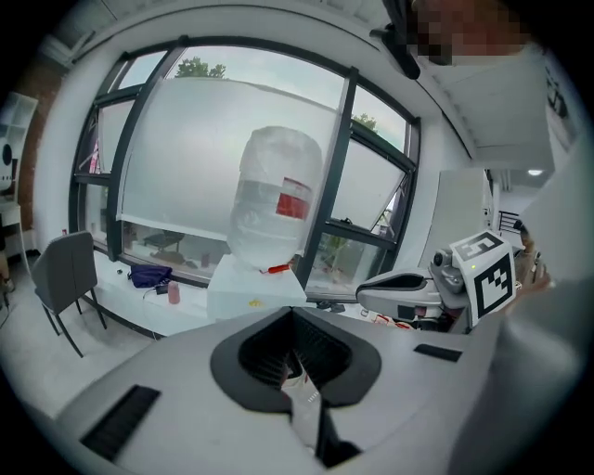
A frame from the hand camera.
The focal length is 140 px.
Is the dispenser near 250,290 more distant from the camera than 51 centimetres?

no

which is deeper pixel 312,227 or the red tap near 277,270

pixel 312,227

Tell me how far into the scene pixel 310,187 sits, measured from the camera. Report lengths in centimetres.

41 centimetres

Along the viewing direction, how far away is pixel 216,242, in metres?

0.97 metres

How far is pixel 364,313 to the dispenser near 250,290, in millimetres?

1132 millimetres

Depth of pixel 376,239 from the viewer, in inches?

47 inches

